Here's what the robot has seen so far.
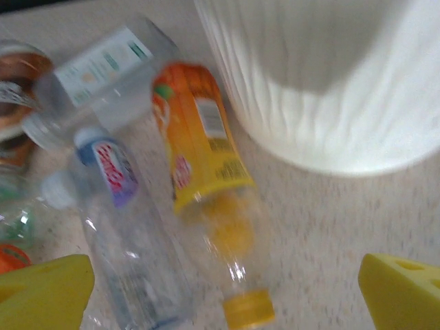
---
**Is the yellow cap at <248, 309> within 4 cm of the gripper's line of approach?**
No

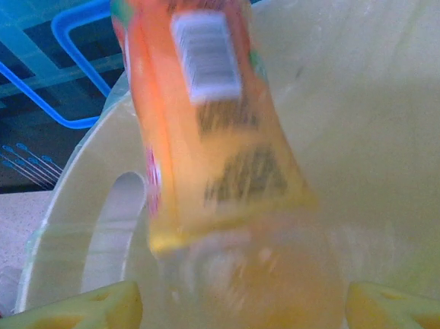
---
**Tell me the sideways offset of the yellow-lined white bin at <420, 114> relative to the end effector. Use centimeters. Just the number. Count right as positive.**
+11.7

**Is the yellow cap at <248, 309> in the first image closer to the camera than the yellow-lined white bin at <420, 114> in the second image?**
Yes

